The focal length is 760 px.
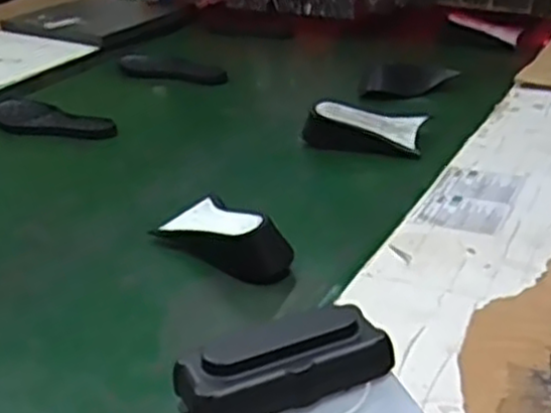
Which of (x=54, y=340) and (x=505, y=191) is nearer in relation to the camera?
(x=54, y=340)

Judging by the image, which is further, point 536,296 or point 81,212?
point 81,212

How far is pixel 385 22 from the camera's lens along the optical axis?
141.5cm

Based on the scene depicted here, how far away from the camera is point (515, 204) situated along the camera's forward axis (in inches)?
30.75

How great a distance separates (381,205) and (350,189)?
0.047 m

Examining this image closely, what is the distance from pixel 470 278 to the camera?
66.1cm

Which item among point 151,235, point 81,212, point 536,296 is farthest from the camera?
point 81,212

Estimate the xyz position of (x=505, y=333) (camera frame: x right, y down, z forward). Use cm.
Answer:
(17.4, 9.7, 58.0)

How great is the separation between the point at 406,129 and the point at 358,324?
59.5cm

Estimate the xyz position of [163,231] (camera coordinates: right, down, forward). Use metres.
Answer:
(-0.115, 0.025, 0.783)

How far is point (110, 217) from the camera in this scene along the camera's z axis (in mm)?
865

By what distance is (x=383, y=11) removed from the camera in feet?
4.620

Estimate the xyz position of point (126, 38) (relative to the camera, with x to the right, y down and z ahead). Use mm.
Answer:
(-298, -336, 1526)

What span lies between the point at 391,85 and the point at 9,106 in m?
0.585

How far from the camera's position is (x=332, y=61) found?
148.8cm

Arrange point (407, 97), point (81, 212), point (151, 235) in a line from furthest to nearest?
point (407, 97) > point (81, 212) > point (151, 235)

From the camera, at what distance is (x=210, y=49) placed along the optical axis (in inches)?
57.92

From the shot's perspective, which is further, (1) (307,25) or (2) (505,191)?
(1) (307,25)

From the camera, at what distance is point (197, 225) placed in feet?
2.467

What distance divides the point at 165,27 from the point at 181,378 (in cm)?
125.3

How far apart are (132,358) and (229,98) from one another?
70.9 cm

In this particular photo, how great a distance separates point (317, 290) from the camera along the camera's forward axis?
2.274 ft

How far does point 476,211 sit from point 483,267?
0.359ft
